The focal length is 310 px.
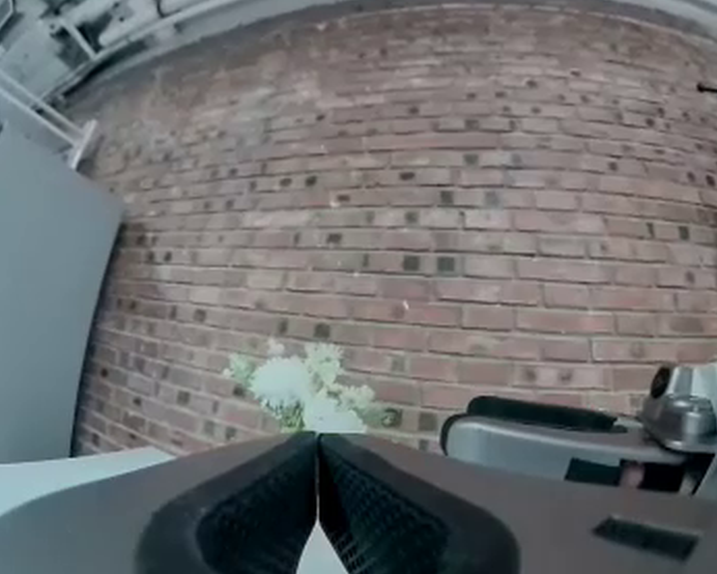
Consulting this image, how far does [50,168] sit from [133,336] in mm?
564

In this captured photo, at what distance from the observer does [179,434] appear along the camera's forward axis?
71.3 cm

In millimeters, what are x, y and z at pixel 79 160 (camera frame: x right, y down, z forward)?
(-1279, -600, 1052)

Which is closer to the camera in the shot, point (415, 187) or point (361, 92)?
point (415, 187)

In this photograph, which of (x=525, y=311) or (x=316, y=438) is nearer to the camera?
(x=316, y=438)

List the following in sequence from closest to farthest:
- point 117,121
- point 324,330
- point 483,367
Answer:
point 483,367, point 324,330, point 117,121

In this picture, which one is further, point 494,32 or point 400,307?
point 494,32

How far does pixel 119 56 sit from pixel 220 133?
1.40m

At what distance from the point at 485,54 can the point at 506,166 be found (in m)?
0.46

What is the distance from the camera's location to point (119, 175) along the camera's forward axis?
1029 millimetres

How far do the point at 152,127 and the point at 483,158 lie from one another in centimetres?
128.1

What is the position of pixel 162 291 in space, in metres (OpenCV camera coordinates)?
(-0.593, 0.015, 0.837)

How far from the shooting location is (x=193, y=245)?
0.86m

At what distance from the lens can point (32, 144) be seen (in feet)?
1.69

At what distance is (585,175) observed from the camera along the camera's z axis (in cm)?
72.0

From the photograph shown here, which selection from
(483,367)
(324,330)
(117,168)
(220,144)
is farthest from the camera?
(117,168)

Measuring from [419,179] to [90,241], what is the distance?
99.8cm

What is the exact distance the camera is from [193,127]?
1.00 meters

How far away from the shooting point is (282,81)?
979 mm

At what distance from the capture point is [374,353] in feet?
2.29

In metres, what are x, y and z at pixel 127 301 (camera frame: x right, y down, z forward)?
(-0.747, 0.051, 0.852)

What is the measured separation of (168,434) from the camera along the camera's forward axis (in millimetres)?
717

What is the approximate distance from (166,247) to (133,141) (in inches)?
25.64
